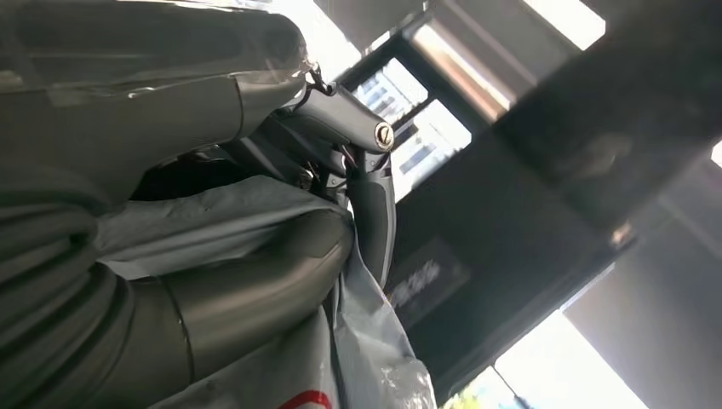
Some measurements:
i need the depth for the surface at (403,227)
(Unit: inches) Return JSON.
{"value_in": 13.5}

